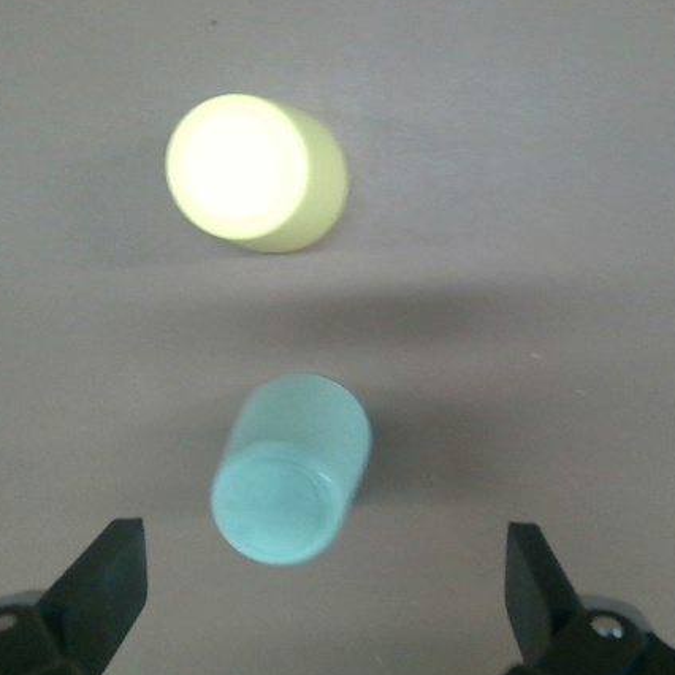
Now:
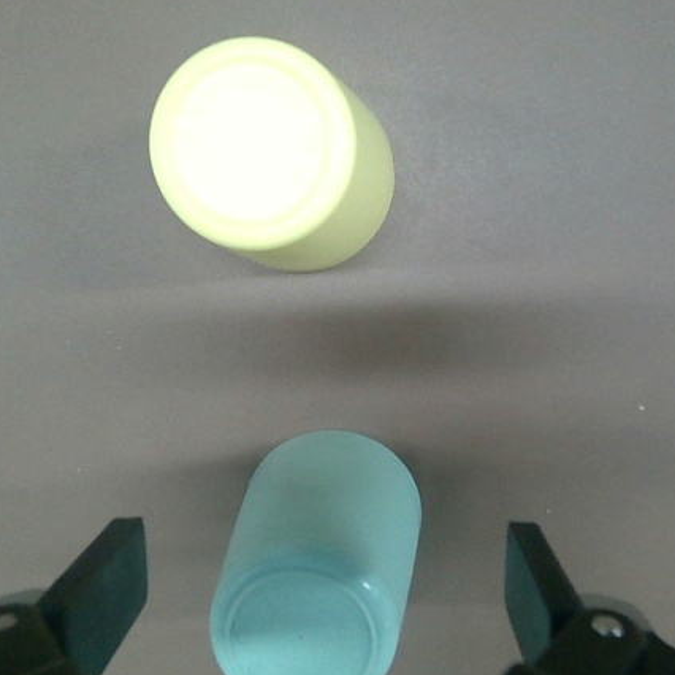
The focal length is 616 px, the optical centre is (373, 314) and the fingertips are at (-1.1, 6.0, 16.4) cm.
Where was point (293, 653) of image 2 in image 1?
[270, 516]
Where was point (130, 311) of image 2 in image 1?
[146, 283]
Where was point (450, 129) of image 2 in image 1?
[389, 144]
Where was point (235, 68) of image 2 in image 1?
[225, 117]
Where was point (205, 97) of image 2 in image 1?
[205, 136]
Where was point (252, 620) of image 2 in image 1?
[242, 496]
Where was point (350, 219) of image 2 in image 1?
[311, 216]
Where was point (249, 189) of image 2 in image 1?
[236, 198]
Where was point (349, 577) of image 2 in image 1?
[308, 466]
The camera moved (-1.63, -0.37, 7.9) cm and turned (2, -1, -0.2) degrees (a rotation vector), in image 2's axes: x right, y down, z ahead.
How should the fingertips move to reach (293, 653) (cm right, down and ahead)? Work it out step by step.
Match in image 1: (270, 516)
Lens distortion: small
Without the rotation = (270, 516) rotated by (-2, 1, 0.2) degrees = (279, 539)
Shift in y = 539 - 653 = -114 px
Pixels from centre = 539 - 314 = 225 px
Depth = (focal length * move down - pixels from centre * move ahead) / shift = (616 * (-0.37) - 225 * 7.9) / (-114) = (-227.92 - 1777.5) / (-114) = -2005.42 / (-114) = 17.6 cm
Right of the camera = (x - centre x) * depth / focal length = (293 - 373) * 17.6 / 616 = -2.3 cm
Down from the camera = (y - centre y) * depth / focal length = (653 - 314) * 17.6 / 616 = 9.7 cm
Offset = (right, down, depth) - fingertips = (-2.3, 9.7, 17.6) - (-1.1, 6.0, 16.4) = (-1.2, 3.7, 1.2) cm
If I closed now, would that point be between the fingertips? no
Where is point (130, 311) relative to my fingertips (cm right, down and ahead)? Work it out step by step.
Match in image 1: (146, 283)
Lens distortion: small
Without the rotation = (146, 283) rotated by (-2, 1, 0.2) degrees = (158, 304)
Shift in x = 158 - 130 = 28 px
Pixels from centre = 158 - 373 = -215 px
Depth = (focal length * move right - pixels from centre * move ahead) / shift = (616 * (-1.63) - (-215) * 7.9) / 28 = (-1004.08 - (-1698.5)) / 28 = 694.42 / 28 = 24.8 cm
Right of the camera = (x - centre x) * depth / focal length = (130 - 373) * 24.8 / 616 = -9.8 cm
Down from the camera = (y - centre y) * depth / focal length = (311 - 314) * 24.8 / 616 = -0.1 cm
Offset = (right, down, depth) - fingertips = (-9.8, -0.1, 24.8) - (-1.1, 6.0, 16.4) = (-8.7, -6.1, 8.4) cm
If I closed now, would that point be between the fingertips? no
